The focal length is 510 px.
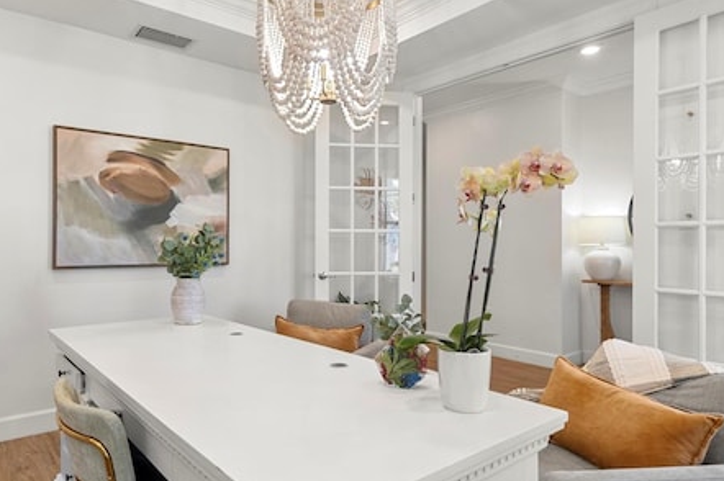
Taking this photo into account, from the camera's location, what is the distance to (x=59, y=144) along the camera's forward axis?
288cm

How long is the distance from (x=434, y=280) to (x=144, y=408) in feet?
15.8

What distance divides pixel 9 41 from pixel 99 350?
213 centimetres

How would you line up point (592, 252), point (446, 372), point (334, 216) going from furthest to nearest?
point (592, 252) > point (334, 216) > point (446, 372)

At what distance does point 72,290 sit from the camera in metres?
2.97

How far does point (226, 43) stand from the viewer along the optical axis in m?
3.33

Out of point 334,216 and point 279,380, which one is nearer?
point 279,380

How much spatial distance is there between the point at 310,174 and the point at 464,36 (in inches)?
61.0

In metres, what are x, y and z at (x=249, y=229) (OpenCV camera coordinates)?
(-0.88, -0.08, 3.86)

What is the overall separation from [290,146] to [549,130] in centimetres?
242

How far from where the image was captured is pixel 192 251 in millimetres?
2307

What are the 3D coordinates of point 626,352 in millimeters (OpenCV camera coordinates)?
(951, 408, 1963)

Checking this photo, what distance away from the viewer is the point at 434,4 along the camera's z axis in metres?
3.18

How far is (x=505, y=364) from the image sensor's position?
5006 mm

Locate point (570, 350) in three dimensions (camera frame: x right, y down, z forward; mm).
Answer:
(1903, 1022, 4932)

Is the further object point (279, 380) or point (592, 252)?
point (592, 252)

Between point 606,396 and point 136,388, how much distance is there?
1.51 meters

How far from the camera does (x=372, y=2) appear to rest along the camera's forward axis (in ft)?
6.67

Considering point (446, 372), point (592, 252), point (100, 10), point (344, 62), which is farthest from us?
point (592, 252)

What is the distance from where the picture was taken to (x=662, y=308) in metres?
2.81

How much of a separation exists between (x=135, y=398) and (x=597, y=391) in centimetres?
151

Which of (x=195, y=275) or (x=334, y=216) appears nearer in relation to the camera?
(x=195, y=275)

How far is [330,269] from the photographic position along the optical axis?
151 inches
